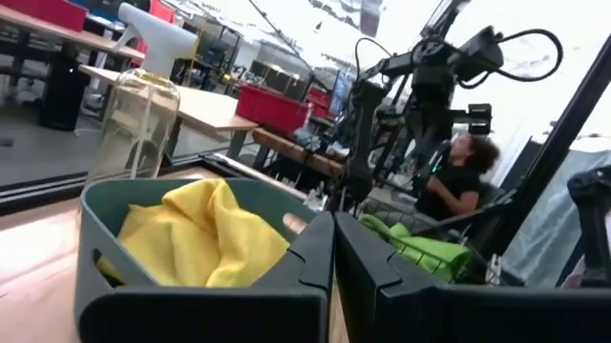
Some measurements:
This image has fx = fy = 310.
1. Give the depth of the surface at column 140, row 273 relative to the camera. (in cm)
Somewhere near 20.5 centimeters.
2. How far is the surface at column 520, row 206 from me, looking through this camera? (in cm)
Roughly 69.3 centimeters from the viewpoint.
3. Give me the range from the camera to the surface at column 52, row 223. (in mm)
Around 382 millimeters.
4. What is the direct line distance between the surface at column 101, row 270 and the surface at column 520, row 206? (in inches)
I'd say 31.0 inches.
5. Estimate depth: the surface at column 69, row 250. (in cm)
Approximately 35.4 centimeters.
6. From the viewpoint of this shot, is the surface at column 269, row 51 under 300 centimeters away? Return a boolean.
False
